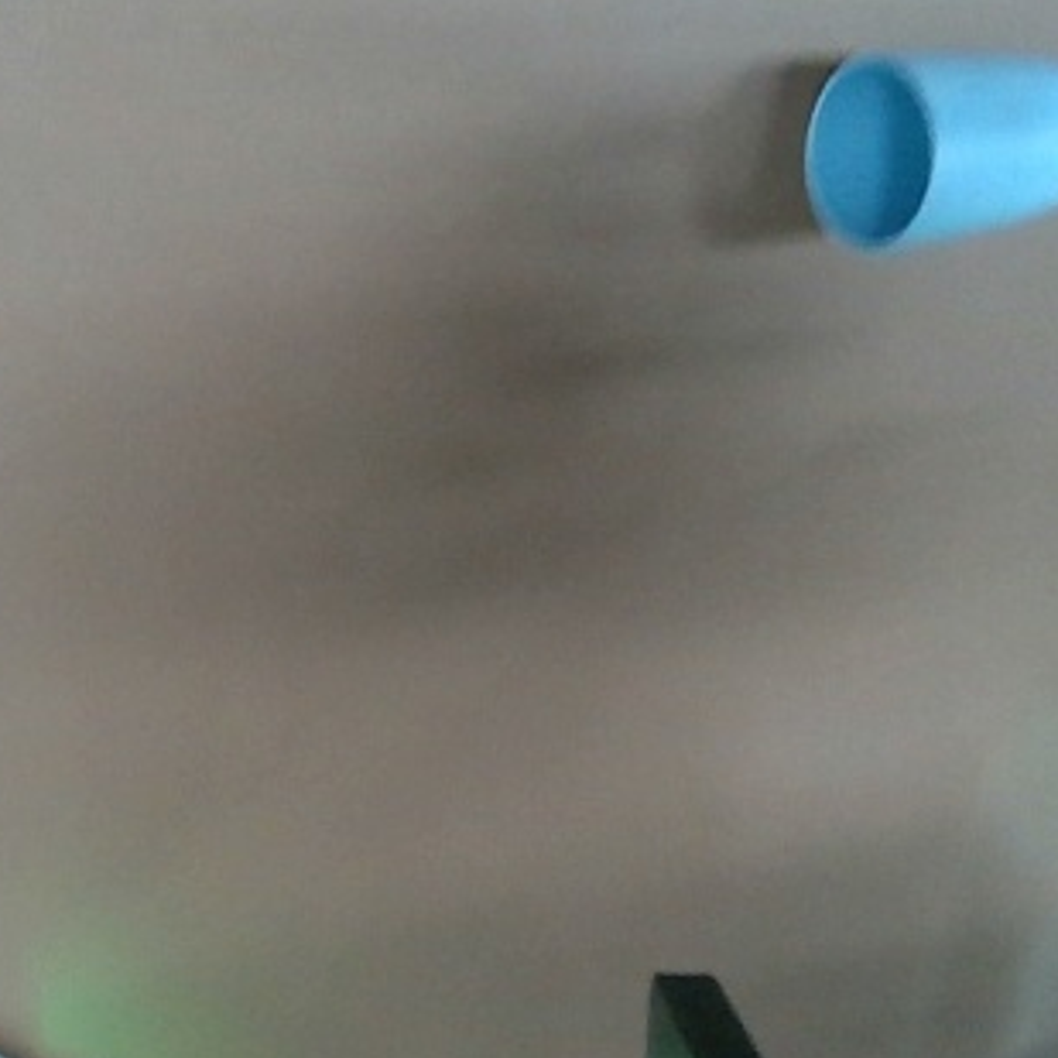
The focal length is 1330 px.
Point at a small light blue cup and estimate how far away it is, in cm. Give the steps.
Location: (929, 145)
Edge pixels: (962, 56), (962, 234)
Apparent size = 234 - 56 = 178 px
Actual size ≈ 7.3 cm
Distance = focal length * actual size / apparent size = 1330 * 7.3 / 178 = 54.5 cm
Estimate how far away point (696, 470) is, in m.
0.634
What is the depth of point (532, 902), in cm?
73.3
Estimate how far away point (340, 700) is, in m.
0.642
